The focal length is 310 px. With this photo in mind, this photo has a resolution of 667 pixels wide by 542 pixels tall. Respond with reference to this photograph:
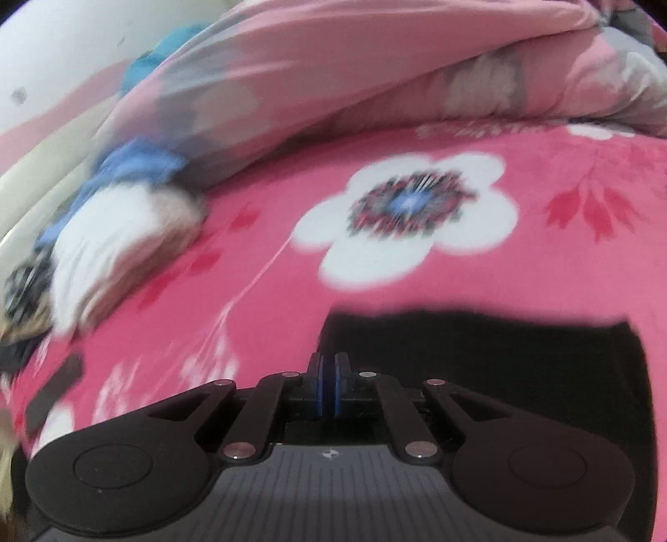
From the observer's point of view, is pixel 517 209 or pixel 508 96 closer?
pixel 517 209

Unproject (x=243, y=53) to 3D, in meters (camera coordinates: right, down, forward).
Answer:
(-0.123, -0.318, 0.326)

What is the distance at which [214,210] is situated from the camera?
1.614ft

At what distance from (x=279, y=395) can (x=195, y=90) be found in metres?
0.477

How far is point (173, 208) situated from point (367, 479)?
480 millimetres

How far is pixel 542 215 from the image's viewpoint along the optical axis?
0.840ft

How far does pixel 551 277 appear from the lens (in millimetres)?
209

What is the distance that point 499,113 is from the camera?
0.398m

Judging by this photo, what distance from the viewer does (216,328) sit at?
0.949 feet

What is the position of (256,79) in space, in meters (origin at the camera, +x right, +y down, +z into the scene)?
(-0.106, -0.287, 0.355)

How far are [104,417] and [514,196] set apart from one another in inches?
19.64

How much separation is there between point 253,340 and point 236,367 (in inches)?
1.15

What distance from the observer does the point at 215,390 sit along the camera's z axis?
83 mm

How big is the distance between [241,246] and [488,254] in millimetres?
288

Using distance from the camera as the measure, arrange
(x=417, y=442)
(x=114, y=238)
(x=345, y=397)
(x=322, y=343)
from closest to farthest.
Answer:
(x=417, y=442), (x=345, y=397), (x=322, y=343), (x=114, y=238)

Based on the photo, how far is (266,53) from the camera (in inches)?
12.68

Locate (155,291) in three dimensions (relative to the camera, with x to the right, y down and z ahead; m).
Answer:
(-0.243, 0.007, 0.377)

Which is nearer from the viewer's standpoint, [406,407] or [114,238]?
[406,407]

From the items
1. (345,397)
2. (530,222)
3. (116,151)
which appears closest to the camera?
(345,397)

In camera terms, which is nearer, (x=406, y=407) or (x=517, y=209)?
(x=406, y=407)

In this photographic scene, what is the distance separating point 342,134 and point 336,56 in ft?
0.652

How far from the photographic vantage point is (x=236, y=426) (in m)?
0.066

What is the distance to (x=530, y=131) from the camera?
0.365m
